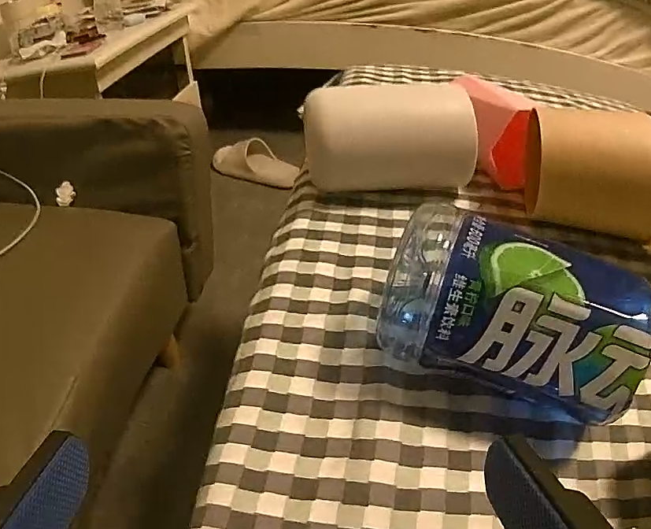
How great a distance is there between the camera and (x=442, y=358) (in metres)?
0.183

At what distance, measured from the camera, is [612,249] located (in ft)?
0.931

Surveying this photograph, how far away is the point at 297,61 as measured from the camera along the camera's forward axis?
1.246m

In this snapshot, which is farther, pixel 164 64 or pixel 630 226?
pixel 164 64

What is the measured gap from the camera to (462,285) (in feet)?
0.568

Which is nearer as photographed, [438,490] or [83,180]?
[438,490]

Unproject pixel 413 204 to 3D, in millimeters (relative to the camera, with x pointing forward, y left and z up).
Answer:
(312, -58, 39)

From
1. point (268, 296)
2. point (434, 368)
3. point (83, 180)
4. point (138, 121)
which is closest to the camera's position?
point (434, 368)

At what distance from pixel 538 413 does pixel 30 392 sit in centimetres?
48.0

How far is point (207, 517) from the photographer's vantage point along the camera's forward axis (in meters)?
0.162

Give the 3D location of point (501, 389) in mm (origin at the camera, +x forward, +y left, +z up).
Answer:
(187, -74, -50)

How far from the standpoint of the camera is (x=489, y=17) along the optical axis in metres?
1.097

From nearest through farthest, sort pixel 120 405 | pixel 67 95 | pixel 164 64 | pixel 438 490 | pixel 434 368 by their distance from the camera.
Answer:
pixel 438 490, pixel 434 368, pixel 120 405, pixel 67 95, pixel 164 64

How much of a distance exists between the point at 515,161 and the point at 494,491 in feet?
0.853

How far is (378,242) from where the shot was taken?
283 mm

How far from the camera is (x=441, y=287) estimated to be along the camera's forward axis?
0.175 metres

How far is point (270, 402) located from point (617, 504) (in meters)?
0.161

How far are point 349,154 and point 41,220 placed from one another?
58.4 cm

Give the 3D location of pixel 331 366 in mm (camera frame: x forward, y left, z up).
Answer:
(218, -3, -46)

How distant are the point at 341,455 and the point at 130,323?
0.455m

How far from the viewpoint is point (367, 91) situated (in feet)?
0.949

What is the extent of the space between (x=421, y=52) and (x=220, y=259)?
0.745 metres

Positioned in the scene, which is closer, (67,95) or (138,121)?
(138,121)
